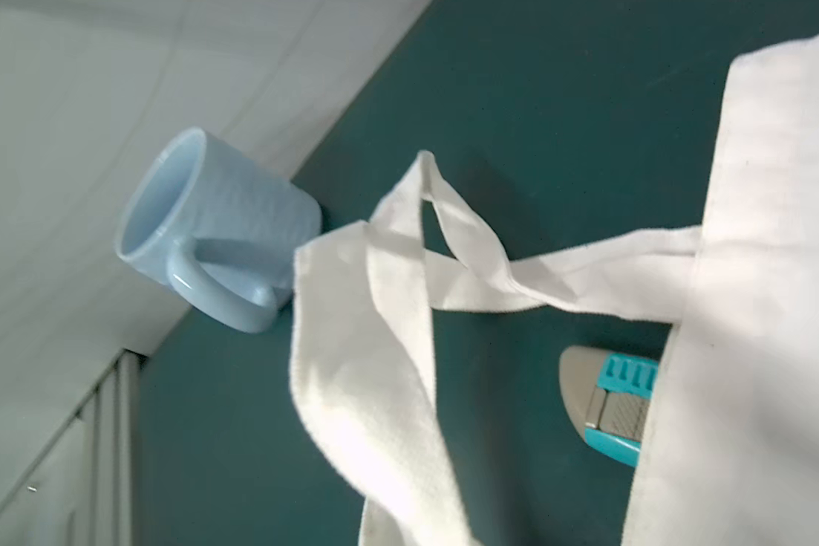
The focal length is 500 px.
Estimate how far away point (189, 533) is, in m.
0.299
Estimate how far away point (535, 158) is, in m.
0.256
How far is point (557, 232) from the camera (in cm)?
22.8
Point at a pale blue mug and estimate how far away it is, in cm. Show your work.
Position in the image: (217, 222)
Edge pixels: (180, 294), (260, 167)
Size in pixels = sqrt((260 - 180)^2 + (294 - 167)^2) = 150 px
Physical size ≈ 9.2 cm
Distance = focal length * physical size / size in pixels = 500 * 9.2 / 150 = 30.7 cm
